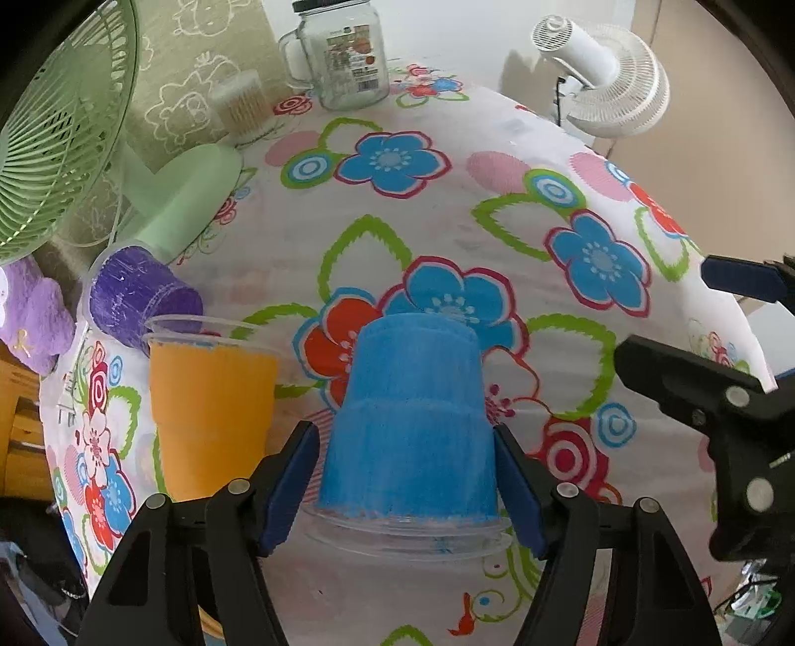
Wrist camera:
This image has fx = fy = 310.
<question>What is the distance between the camera and the blue cup at (412,436)? Tell me briefly.</question>
<answer>86 mm, roughly.</answer>
<question>Not the length, the width: how wide is the blue cup at (412,436)? Tell me briefly.</question>
<answer>Roughly 51 mm.</answer>
